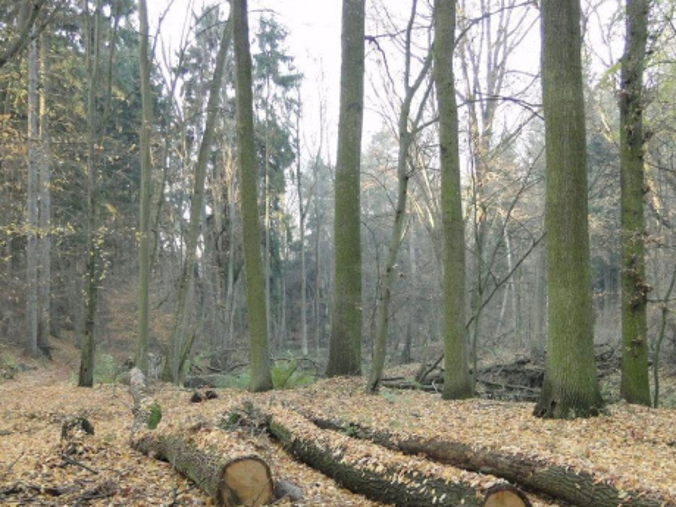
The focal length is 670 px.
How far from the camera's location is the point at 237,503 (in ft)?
17.8

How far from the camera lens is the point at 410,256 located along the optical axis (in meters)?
34.8

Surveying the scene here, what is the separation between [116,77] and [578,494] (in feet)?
82.8

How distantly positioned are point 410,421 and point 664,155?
37.7 ft

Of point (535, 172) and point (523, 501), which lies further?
point (535, 172)

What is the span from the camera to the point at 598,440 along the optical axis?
725cm

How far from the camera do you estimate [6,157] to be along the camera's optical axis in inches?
295

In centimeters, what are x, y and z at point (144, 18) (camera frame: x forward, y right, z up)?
(1536, -447, 544)

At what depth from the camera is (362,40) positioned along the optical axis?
13953mm

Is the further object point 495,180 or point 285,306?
point 285,306

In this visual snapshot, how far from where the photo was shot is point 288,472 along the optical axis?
22.2 feet

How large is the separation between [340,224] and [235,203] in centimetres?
1269

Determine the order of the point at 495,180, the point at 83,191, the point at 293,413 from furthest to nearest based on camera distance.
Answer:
the point at 83,191, the point at 495,180, the point at 293,413

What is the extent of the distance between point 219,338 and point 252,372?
14.8m

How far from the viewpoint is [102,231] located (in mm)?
13167

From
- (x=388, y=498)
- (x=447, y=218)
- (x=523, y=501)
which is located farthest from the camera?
(x=447, y=218)

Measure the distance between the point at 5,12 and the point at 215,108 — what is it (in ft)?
19.0

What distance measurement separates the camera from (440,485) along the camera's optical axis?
5062mm

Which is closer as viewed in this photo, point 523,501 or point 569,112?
point 523,501

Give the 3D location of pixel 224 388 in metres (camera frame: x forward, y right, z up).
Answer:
(14.54, -2.49, -2.95)

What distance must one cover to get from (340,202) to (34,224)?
12541mm

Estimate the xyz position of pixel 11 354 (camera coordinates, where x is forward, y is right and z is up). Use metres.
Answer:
(21.81, -10.93, -3.39)

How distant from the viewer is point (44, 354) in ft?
77.9
